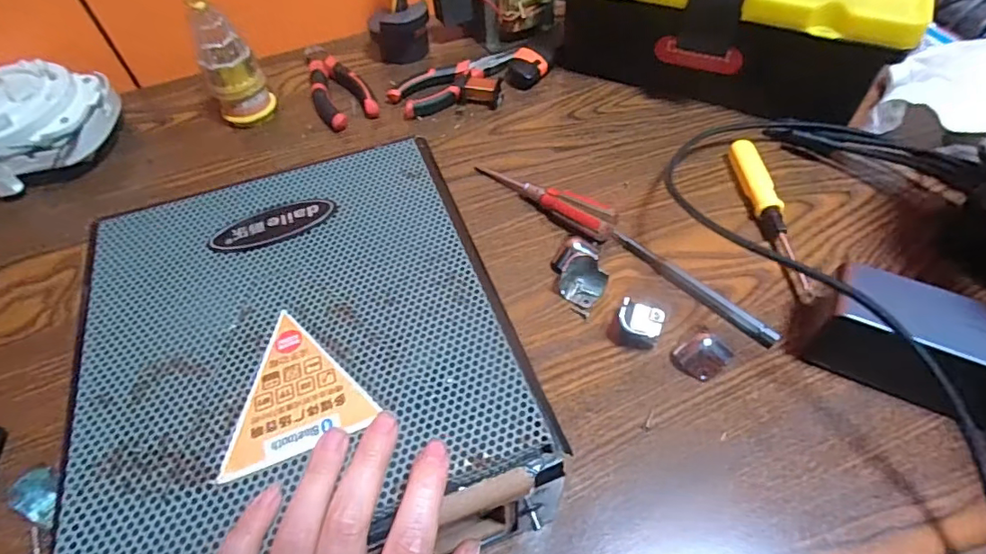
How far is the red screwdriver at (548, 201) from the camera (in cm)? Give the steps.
Opposite edges: (474, 167), (607, 241)
Real size across the view: about 12.5 cm
Size in pixels = sqrt((607 - 474)^2 + (241 - 167)^2) = 152 px
Focal length: about 520 px
Depth = focal length * real size / size in pixels = 520 * 12.5 / 152 = 42.8 cm
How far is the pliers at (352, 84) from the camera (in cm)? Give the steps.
Opposite edges: (311, 47), (343, 131)
Real size across the view: about 9.3 cm
Size in pixels = sqrt((343 - 311)^2 + (131 - 47)^2) = 90 px
Depth = focal length * real size / size in pixels = 520 * 9.3 / 90 = 53.7 cm
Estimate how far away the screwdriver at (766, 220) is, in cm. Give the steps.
Opposite edges: (735, 140), (811, 299)
Real size across the view: about 14.0 cm
Size in pixels = sqrt((811 - 735)^2 + (299 - 140)^2) = 176 px
Depth = focal length * real size / size in pixels = 520 * 14.0 / 176 = 41.4 cm
